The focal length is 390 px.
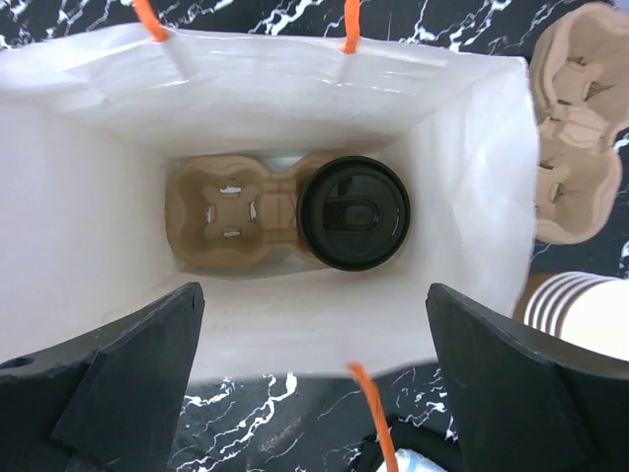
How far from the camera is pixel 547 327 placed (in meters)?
0.300

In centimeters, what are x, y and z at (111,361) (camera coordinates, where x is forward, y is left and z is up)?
(8.3, 4.4, -2.7)

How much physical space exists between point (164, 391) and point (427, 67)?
152 mm

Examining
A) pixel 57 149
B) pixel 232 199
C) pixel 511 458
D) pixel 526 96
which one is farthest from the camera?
pixel 232 199

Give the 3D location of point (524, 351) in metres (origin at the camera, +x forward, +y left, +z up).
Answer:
(0.081, -0.045, -0.025)

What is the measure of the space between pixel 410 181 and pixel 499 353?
0.209m

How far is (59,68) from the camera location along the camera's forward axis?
0.500 feet

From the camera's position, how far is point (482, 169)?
170 mm

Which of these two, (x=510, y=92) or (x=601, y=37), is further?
(x=601, y=37)

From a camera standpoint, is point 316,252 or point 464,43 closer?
point 316,252

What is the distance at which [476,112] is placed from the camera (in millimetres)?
168

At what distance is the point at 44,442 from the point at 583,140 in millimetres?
426

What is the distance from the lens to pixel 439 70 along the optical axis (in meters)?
0.159

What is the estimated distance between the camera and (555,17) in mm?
412

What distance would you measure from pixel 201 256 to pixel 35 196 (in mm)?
199

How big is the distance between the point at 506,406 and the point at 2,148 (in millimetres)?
203

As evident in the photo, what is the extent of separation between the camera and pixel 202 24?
399 mm

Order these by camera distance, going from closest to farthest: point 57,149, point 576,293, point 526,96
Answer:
point 526,96 < point 57,149 < point 576,293

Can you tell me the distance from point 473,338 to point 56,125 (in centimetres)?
21.2

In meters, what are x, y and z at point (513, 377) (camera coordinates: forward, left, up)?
(0.082, -0.043, -0.031)

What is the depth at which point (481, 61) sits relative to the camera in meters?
0.146

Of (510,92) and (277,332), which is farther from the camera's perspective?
(277,332)

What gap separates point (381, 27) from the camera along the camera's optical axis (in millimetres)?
406
